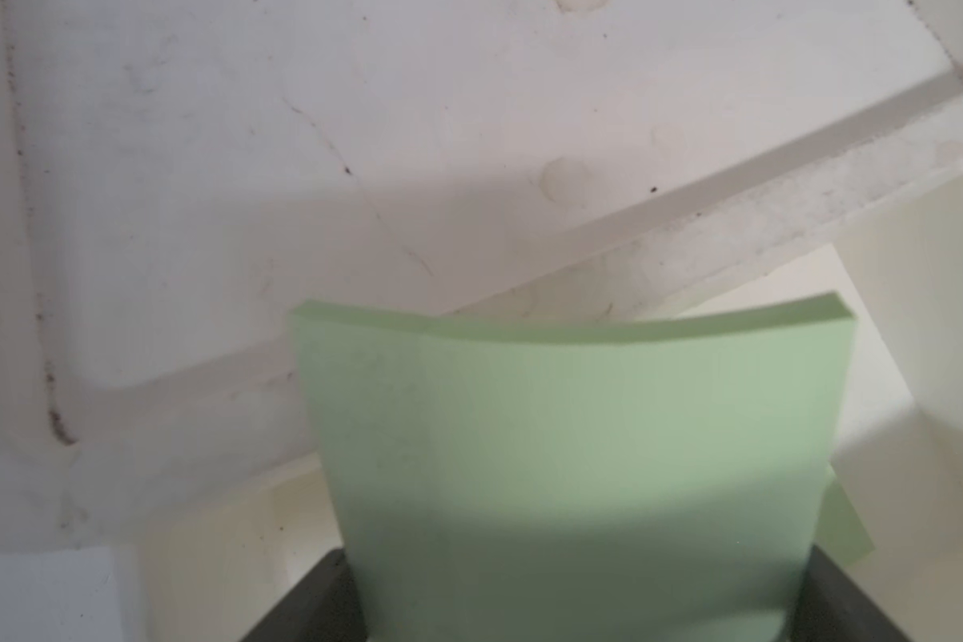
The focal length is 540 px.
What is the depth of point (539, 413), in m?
0.07
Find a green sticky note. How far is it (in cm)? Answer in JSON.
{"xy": [576, 480], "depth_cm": 7.0}
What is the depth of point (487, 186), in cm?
13.2
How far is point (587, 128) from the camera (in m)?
0.14
